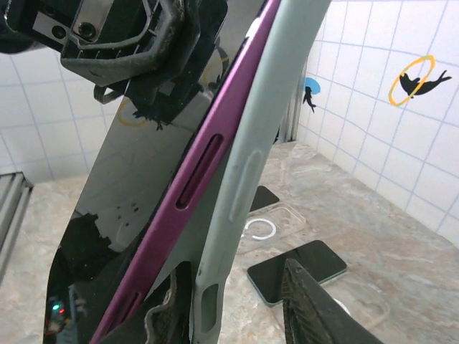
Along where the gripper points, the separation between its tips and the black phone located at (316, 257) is 270 millimetres.
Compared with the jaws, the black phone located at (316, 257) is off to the right.
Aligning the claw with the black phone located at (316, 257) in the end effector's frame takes 128 millimetres to the right and 241 millimetres down.
